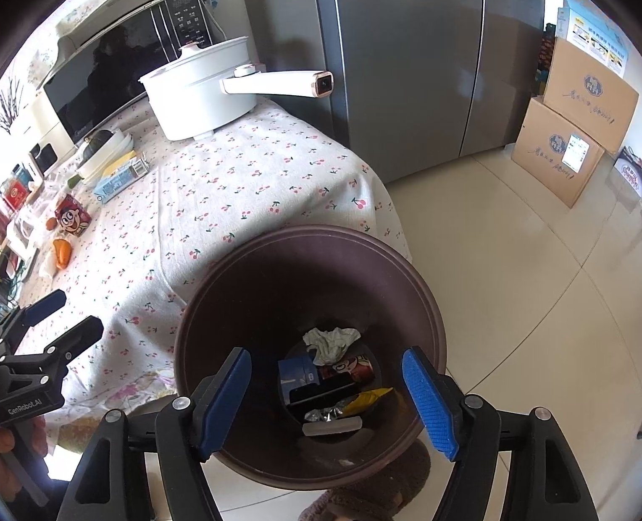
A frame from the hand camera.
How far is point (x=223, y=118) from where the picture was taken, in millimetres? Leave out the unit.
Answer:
416
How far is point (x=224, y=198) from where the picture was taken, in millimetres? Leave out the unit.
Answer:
289
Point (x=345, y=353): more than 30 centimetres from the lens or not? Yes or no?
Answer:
Yes.
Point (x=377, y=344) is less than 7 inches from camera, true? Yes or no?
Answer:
No.
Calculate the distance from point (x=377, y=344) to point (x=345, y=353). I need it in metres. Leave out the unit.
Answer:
0.070
